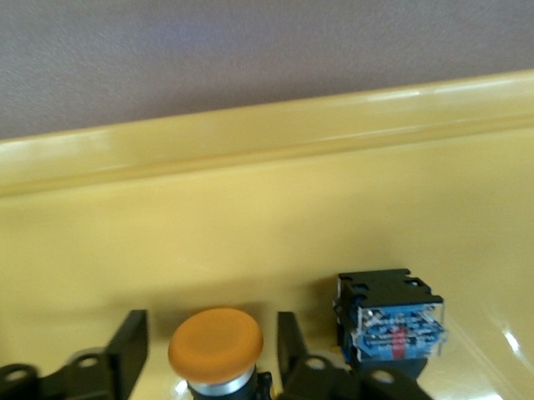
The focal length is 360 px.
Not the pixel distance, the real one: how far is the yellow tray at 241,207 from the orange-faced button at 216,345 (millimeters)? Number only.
56
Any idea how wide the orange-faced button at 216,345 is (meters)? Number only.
0.04
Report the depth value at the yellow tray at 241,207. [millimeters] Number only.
151
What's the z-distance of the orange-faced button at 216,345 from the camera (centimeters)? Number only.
14
